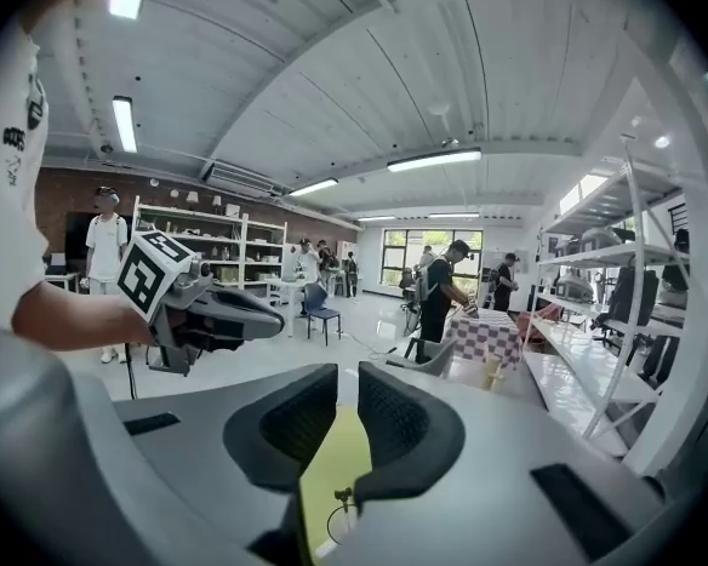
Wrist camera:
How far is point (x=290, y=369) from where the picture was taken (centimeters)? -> 188.3
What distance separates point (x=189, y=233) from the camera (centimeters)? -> 251.5
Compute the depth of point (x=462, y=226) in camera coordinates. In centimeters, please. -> 479.2
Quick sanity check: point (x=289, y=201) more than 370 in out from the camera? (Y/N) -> N.
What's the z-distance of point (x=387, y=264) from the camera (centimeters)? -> 520.6
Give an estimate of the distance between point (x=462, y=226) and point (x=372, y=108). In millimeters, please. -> 4431
